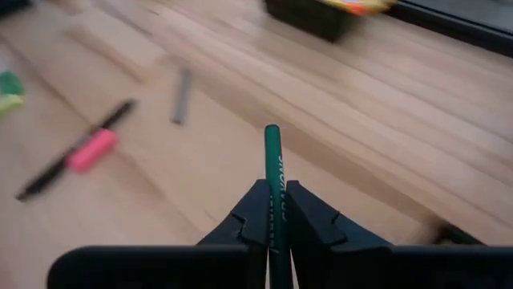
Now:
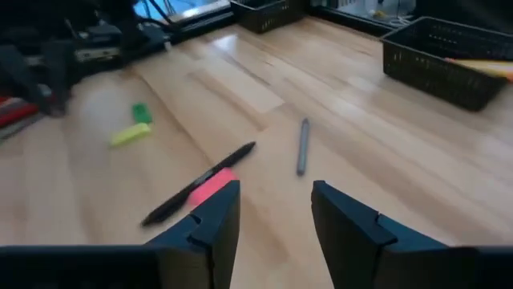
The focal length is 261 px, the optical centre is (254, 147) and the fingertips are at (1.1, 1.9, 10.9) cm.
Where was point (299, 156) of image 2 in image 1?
[179, 107]
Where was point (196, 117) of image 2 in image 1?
[73, 80]
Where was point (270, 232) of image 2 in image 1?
[148, 180]
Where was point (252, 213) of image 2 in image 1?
[131, 166]
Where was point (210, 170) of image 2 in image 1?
[86, 133]
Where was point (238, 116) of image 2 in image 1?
[118, 74]
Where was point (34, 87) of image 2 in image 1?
out of view
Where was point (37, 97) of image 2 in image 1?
out of view
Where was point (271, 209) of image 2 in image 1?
[150, 159]
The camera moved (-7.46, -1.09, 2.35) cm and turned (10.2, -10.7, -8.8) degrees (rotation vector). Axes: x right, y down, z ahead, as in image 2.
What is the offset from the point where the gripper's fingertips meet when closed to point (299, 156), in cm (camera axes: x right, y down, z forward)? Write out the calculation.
Same point in image 1: (179, 107)
Lens distortion: small
With the camera's turn undone = (179, 107) rotated by (-10.2, 10.7, 8.8) degrees = (233, 147)
Parallax in x = 233 - 299 = -66 px
Pixels from centre = 233 - 254 = -21 px
Depth = (focal length * move right - pixels from centre * move ahead) / parallax = (261 * (-7.46) - (-21) * 2.35) / (-66) = (-1947.06 - (-49.35)) / (-66) = -1897.71 / (-66) = 28.8 cm
Right of the camera = (x - centre x) * depth / focal length = (299 - 254) * 28.8 / 261 = 5.0 cm
Down from the camera = (y - centre y) * depth / focal length = (156 - 147) * 28.8 / 261 = 1.0 cm
Offset = (right, down, depth) - fingertips = (5.0, 1.0, 28.8) - (1.1, 1.9, 10.9) = (3.9, -0.9, 17.9) cm
Would closing now pinch that exact spot? no
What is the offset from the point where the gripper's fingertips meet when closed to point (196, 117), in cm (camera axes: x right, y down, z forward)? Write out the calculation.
Same point in image 1: (73, 80)
Lens distortion: small
With the camera's turn undone = (73, 80) rotated by (-10.2, 10.7, 8.8) degrees = (149, 112)
Parallax in x = 149 - 196 = -47 px
Pixels from centre = 149 - 254 = -105 px
Depth = (focal length * move right - pixels from centre * move ahead) / parallax = (261 * (-7.46) - (-105) * 2.35) / (-47) = (-1947.06 - (-246.75)) / (-47) = -1700.31 / (-47) = 36.2 cm
Right of the camera = (x - centre x) * depth / focal length = (196 - 254) * 36.2 / 261 = -8.0 cm
Down from the camera = (y - centre y) * depth / focal length = (117 - 147) * 36.2 / 261 = -4.2 cm
Offset = (right, down, depth) - fingertips = (-8.0, -4.2, 36.2) - (1.1, 1.9, 10.9) = (-9.1, -6.1, 25.3) cm
Would closing now pinch that exact spot? no
